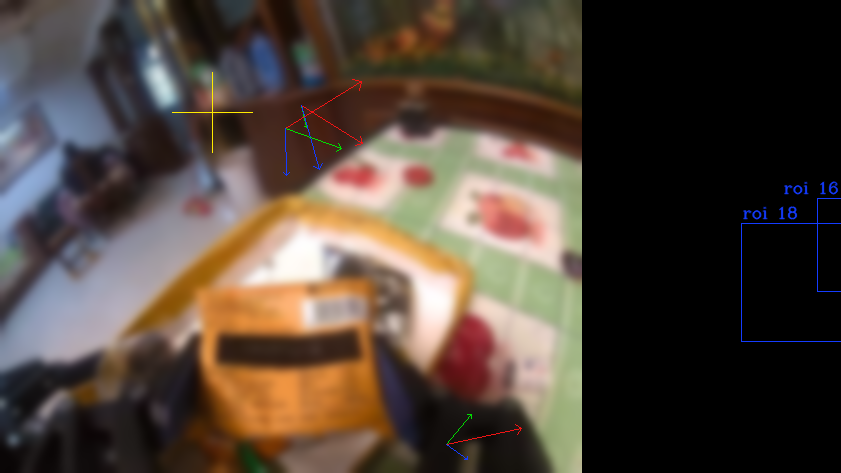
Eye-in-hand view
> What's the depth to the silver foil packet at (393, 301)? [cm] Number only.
15.8
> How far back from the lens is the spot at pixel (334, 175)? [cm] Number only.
34.7
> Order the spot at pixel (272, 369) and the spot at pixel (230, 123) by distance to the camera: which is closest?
spot at pixel (272, 369)
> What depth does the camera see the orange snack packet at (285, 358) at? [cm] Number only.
9.9
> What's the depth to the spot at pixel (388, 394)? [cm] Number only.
8.0
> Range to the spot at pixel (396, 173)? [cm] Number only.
33.5
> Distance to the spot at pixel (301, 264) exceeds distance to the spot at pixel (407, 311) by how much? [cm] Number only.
9.4
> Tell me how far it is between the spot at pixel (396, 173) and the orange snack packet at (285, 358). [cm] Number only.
30.6
